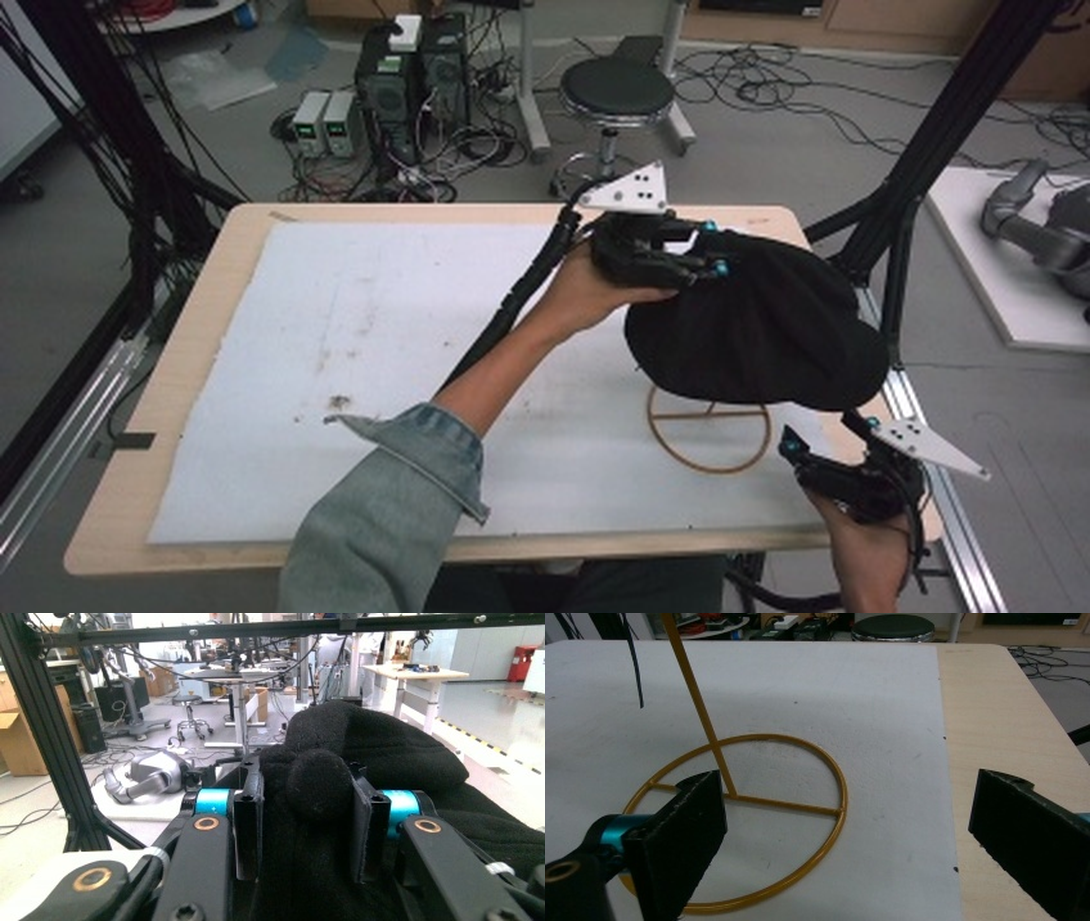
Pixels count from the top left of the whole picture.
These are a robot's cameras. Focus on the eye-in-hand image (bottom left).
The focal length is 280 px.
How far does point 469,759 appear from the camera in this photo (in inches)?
102.22

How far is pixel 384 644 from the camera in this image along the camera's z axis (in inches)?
139.14

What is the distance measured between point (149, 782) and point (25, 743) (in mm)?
1283

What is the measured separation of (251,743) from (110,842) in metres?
1.66

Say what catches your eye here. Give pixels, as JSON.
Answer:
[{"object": "fabric", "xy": [386, 753]}]

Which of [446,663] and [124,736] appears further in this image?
[446,663]

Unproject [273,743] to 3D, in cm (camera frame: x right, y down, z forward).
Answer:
(0.4, -23.3, 276.0)

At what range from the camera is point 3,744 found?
7.174 feet

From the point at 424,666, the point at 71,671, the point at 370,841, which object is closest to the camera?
the point at 370,841

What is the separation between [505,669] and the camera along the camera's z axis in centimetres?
494.7

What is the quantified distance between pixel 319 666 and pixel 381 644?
948 millimetres

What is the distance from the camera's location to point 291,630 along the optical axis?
2.716ft

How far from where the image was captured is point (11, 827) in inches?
65.28

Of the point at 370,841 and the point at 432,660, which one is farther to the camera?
the point at 432,660

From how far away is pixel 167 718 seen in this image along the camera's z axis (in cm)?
356.4

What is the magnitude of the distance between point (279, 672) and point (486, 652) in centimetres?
508.3

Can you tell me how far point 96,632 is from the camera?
872mm

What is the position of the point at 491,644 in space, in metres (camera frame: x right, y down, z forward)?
(3.747, -2.100, 4.736)
